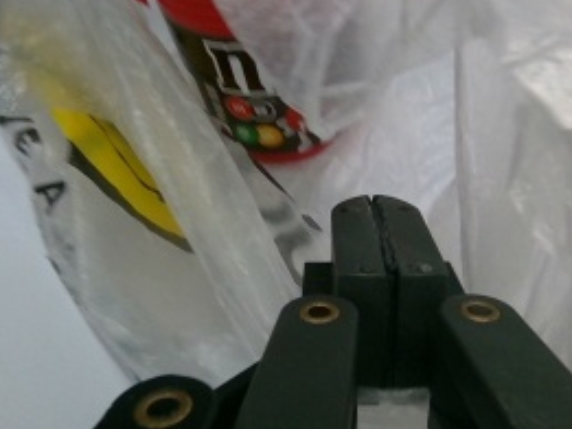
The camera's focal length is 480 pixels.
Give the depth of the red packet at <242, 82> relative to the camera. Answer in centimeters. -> 15 cm, roughly.
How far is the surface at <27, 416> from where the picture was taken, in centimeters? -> It's roughly 15 cm from the lens.
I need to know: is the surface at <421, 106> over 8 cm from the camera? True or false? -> True
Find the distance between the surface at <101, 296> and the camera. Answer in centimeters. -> 15 cm or so.
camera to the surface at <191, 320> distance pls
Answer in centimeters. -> 14 cm from the camera.
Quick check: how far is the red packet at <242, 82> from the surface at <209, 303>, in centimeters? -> It comes to 7 cm.
